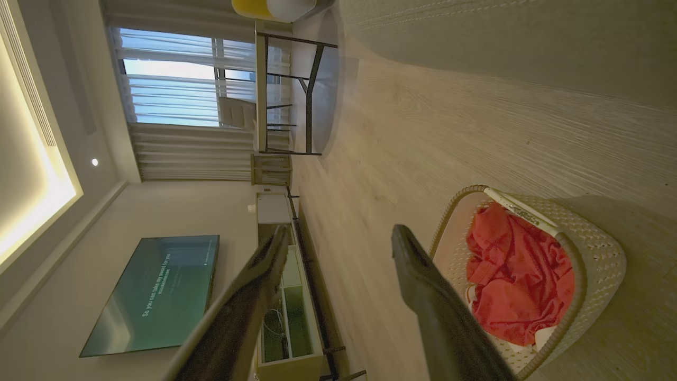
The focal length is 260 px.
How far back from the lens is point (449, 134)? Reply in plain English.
26.0 inches or so.
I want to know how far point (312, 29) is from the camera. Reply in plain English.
The depth is 87.7 inches.
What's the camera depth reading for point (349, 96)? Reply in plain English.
54.4 inches from the camera.
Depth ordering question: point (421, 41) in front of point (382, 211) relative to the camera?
yes
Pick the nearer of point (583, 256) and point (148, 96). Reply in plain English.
Point (583, 256) is closer.
